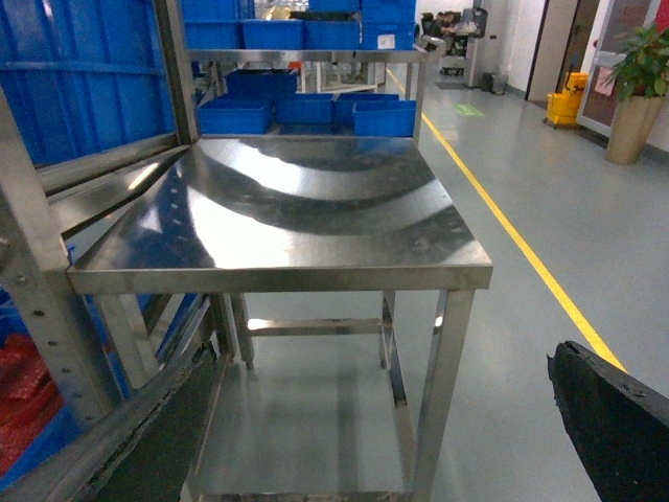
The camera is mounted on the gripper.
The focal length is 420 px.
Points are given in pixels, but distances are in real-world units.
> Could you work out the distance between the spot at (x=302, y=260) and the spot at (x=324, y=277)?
1.5 in
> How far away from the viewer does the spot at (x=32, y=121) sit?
29.2 in
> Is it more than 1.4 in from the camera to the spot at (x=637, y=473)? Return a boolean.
True
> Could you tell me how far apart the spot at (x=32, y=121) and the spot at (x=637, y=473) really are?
37.0 in
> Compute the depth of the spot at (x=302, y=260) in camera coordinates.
22.0 in
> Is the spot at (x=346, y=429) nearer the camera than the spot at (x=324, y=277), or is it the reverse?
The spot at (x=324, y=277)
